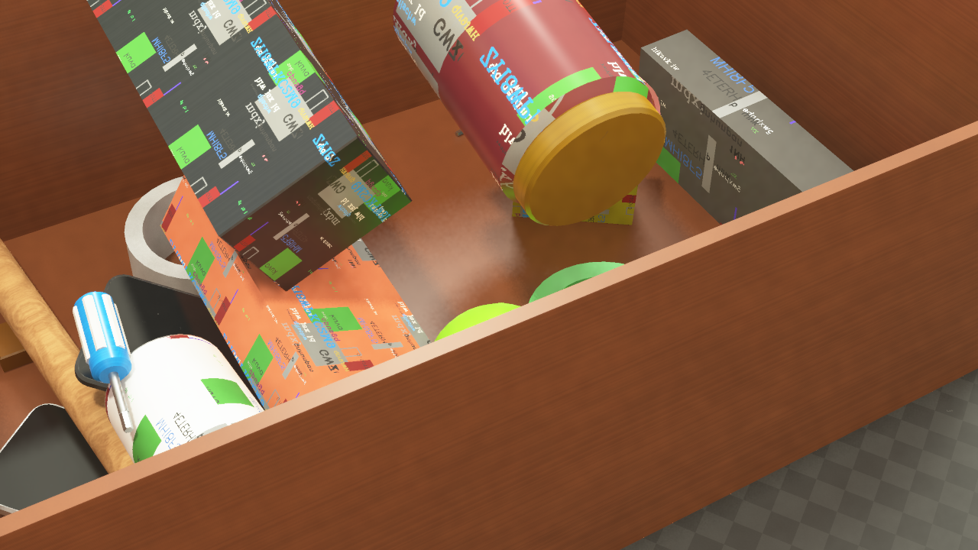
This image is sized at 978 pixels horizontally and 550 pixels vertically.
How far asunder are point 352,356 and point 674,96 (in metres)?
0.33

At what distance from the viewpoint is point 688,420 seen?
67.1 centimetres

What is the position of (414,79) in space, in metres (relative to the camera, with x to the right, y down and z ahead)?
(-0.054, -0.143, 0.972)

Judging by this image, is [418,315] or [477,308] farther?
[418,315]

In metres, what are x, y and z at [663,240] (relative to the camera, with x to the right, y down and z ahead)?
(0.117, -0.023, 0.897)

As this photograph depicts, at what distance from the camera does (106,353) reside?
649 mm

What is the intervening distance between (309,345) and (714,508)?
9.77 inches

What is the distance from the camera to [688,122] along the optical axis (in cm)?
89.5

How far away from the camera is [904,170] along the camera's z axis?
62.5 centimetres

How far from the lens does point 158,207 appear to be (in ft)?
2.75

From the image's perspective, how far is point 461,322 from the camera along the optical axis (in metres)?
0.73

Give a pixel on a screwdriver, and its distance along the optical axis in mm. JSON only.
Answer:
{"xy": [105, 346], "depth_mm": 651}

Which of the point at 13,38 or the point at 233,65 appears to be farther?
the point at 13,38

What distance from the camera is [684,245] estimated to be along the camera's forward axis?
576 millimetres

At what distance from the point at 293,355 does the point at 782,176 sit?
33.6 cm

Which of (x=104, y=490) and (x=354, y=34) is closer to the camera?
(x=104, y=490)

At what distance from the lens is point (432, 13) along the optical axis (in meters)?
0.67

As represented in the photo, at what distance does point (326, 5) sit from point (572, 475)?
397 mm
